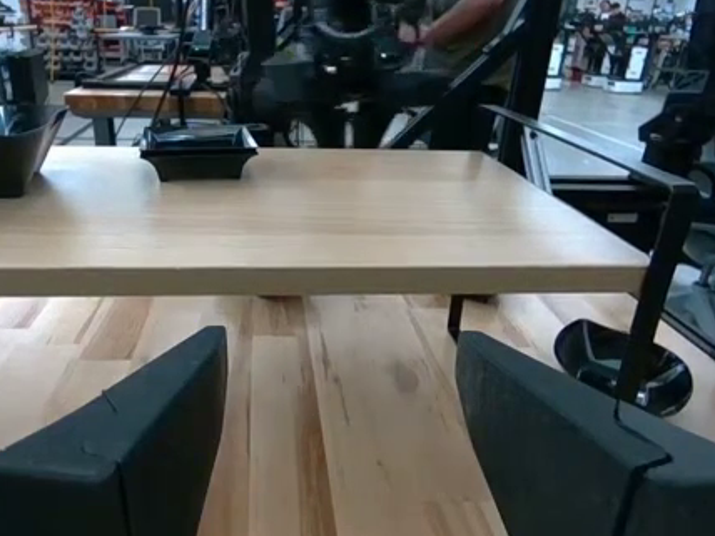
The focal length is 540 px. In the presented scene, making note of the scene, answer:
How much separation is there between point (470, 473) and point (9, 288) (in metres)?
0.264

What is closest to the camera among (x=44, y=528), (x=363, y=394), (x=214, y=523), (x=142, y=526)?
(x=44, y=528)

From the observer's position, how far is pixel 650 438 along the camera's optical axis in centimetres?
6.9

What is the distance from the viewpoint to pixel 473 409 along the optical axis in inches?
4.01

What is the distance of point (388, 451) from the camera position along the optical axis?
33.6cm

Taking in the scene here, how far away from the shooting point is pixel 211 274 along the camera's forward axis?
213mm

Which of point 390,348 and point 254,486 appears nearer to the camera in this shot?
point 254,486

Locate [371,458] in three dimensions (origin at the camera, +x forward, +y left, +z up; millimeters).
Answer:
(330, -8, -115)

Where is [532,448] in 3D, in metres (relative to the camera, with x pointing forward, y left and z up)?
(0.083, -0.026, -0.027)

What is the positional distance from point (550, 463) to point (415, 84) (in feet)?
1.423

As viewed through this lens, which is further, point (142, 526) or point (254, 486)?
point (254, 486)

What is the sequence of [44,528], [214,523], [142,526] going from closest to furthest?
[44,528]
[142,526]
[214,523]

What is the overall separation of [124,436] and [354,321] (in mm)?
413

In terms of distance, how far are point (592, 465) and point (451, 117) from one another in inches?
35.66

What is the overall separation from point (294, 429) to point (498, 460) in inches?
10.71

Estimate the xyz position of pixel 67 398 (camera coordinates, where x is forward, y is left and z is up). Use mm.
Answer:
(345, 195, -88)

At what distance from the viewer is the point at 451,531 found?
288 mm

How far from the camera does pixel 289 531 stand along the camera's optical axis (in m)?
0.279

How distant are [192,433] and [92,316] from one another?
1.362 ft

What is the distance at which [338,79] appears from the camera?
0.459 m

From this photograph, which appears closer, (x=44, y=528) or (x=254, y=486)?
(x=44, y=528)

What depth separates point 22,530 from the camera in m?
0.037

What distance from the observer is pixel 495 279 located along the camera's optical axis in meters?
0.234
